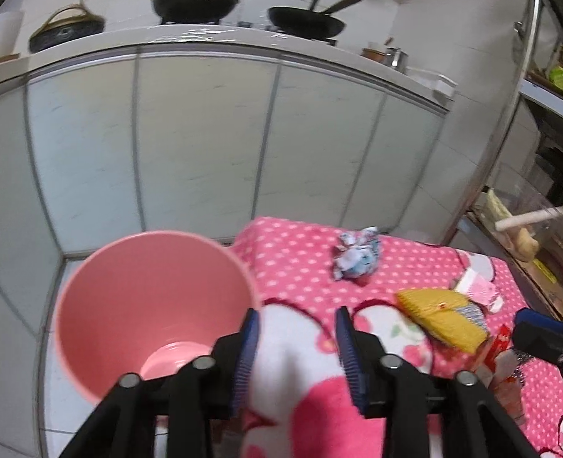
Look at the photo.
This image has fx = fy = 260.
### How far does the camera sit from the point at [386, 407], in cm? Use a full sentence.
Relative to the camera, the point at [386, 407] sits at a depth of 6 cm.

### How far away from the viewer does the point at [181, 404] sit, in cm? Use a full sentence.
The z-distance from the camera to the point at [181, 404] is 5 cm.

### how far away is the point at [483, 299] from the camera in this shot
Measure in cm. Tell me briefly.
The point at [483, 299] is at a depth of 27 cm.

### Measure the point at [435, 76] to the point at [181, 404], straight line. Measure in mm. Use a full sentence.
The vector from the point at [435, 76] to the point at [181, 404] has a length of 1124 mm.

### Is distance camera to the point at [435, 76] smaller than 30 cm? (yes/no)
no

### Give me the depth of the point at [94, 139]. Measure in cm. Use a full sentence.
Along the camera's viewing axis, the point at [94, 139] is 55 cm out.

